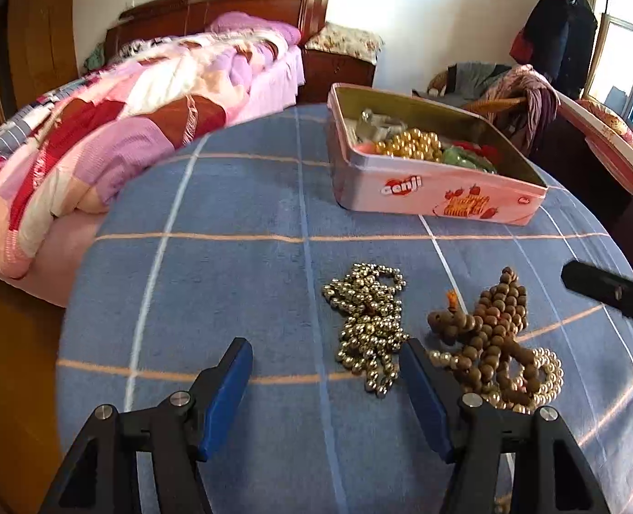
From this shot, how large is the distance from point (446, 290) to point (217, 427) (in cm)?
14.9

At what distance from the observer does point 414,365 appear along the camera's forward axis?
0.314ft

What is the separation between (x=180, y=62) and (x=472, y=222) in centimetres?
87.0

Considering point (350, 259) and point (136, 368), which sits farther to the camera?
point (350, 259)

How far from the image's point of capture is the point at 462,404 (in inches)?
2.64

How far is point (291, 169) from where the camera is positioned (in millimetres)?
225

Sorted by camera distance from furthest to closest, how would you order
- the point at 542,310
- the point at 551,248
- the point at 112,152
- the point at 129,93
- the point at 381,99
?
the point at 129,93 > the point at 112,152 > the point at 381,99 > the point at 551,248 > the point at 542,310

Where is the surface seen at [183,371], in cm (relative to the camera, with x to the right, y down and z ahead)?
(-6.2, 5.2, 11.2)

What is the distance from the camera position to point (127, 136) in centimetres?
37.5

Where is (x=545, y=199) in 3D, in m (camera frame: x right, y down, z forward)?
(0.281, -0.075, 0.258)

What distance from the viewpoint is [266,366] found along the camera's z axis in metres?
0.122

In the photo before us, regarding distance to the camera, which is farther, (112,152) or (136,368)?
(112,152)

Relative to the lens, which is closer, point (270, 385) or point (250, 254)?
point (270, 385)

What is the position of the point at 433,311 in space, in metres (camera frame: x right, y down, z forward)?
(0.068, 0.031, 0.151)

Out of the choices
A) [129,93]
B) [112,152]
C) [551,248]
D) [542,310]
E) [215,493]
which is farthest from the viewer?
[129,93]

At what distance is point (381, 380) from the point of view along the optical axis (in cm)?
12.1

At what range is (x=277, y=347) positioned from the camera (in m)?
0.129

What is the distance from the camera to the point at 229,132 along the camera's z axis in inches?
9.91

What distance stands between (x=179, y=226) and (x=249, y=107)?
2.745 ft

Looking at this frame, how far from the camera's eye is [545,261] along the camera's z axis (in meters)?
0.191

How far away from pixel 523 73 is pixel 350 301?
1274 mm

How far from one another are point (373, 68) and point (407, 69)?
1.694 ft

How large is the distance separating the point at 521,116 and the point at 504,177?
1050mm
